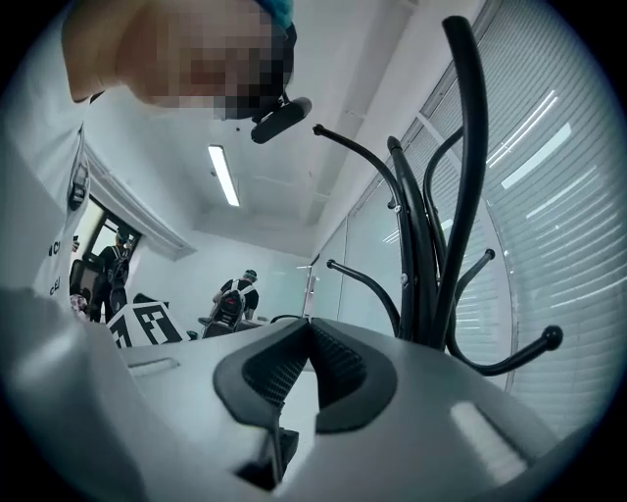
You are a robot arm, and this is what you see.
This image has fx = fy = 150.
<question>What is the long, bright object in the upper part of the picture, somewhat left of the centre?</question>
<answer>A ceiling light</answer>
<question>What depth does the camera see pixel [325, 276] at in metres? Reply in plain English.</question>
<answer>It's about 2.39 m away.</answer>
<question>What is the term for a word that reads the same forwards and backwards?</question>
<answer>A palindrome</answer>
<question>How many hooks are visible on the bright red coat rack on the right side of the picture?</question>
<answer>The coat rack on the right side of the picture is black, not bright red.</answer>
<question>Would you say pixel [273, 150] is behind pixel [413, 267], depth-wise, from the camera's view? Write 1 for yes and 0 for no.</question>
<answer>1</answer>
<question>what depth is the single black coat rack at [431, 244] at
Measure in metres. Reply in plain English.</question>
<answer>That's 0.17 m.</answer>
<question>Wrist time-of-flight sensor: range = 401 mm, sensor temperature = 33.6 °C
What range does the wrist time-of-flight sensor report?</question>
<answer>The wrist time-of-flight sensor reports a range of 401 mm.</answer>
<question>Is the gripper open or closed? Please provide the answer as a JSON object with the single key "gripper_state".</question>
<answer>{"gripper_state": "closed"}</answer>
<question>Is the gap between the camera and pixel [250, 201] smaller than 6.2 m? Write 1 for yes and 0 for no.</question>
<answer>1</answer>
